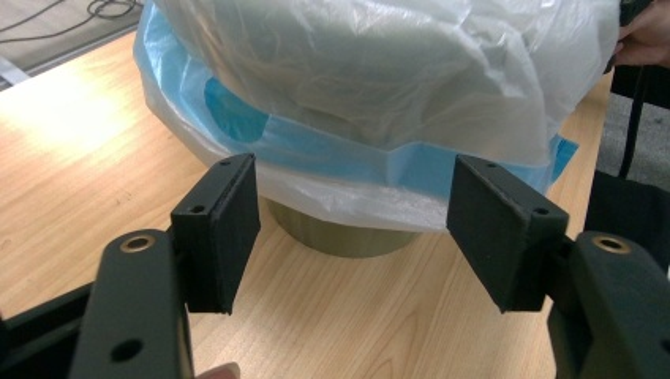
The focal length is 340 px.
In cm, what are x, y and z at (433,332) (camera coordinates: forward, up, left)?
(24.5, -10.3, -7.1)

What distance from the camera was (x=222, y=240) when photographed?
0.261ft

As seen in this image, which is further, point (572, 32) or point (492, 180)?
point (572, 32)

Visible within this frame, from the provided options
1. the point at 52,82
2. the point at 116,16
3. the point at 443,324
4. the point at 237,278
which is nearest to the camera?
the point at 237,278

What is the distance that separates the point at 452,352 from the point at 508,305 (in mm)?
183

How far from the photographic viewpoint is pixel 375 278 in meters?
0.269

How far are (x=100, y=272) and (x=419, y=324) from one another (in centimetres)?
22.8

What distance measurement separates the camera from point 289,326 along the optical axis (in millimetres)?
243

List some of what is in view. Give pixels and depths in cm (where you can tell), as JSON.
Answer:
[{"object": "blue hem", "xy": [332, 149], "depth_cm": 17.2}, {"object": "thin white plastic bag", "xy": [394, 71]}]

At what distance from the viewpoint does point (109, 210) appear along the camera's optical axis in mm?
296

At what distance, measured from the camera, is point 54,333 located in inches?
2.49

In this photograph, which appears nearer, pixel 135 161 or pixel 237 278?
pixel 237 278

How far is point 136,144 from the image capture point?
0.346 metres

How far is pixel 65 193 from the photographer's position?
304mm

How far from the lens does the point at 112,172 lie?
0.321 meters

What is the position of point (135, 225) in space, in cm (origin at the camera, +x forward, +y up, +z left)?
(28.8, -3.0, 16.9)

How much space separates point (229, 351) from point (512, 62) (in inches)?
9.19

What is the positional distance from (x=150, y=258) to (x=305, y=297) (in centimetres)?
20.1
